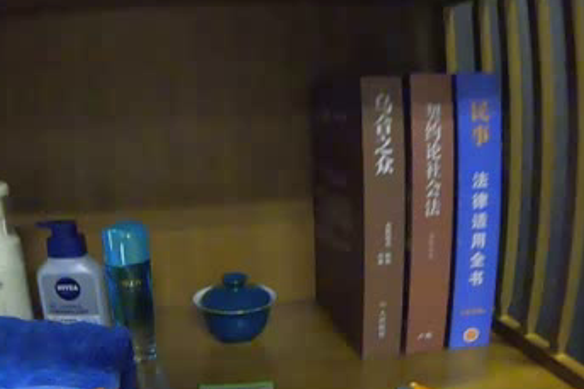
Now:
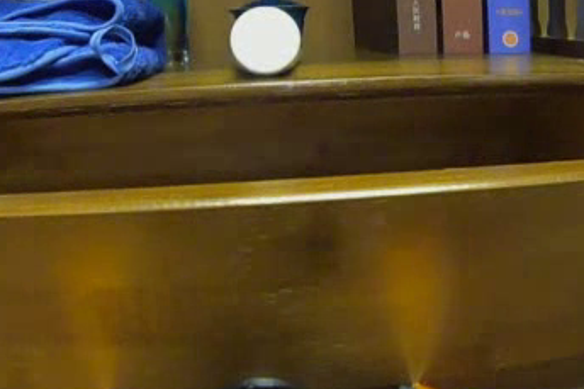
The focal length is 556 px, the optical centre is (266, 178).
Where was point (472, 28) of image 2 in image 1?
[435, 328]
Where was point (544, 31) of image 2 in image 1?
[504, 314]
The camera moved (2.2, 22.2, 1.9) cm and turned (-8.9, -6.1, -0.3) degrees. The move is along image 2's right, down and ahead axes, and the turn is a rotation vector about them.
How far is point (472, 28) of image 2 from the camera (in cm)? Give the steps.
In image 1: (435, 328)
Lens distortion: too large to triangulate
Estimated depth ≈ 42.7 cm
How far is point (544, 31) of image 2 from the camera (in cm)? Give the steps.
In image 1: (504, 314)
Lens distortion: too large to triangulate
Estimated depth ≈ 42.3 cm
